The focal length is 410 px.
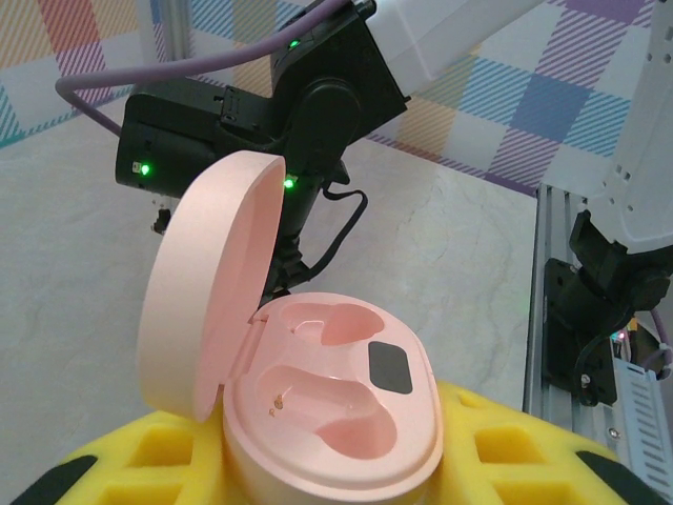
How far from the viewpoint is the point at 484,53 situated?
0.63 metres

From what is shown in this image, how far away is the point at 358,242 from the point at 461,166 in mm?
338

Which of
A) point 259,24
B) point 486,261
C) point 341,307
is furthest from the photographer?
point 259,24

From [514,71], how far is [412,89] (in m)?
0.51

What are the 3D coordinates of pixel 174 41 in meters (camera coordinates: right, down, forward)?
(-0.305, -0.413, 0.797)

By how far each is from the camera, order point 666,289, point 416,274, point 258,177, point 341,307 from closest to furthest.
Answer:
point 258,177 → point 341,307 → point 666,289 → point 416,274

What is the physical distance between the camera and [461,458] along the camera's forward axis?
0.06 m

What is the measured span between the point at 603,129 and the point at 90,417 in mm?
752

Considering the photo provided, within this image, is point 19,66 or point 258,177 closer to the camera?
point 258,177

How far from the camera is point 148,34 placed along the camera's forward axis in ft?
2.49

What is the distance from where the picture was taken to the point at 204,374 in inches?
2.39

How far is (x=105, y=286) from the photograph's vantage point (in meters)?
0.41

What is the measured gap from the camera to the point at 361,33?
0.20 m

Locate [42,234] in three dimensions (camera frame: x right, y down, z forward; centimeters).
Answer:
(-31.8, -2.2, 45.1)

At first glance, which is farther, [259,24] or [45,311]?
[259,24]

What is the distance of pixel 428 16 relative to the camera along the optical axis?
200 mm

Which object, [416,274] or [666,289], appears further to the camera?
[416,274]

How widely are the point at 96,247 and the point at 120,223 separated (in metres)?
0.04

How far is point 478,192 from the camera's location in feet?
2.16

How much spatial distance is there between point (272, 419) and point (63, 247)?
470 millimetres

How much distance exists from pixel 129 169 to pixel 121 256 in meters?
0.24

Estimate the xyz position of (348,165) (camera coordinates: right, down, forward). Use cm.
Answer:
(2.8, -13.9, 65.3)

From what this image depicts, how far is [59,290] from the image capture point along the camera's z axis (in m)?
0.40
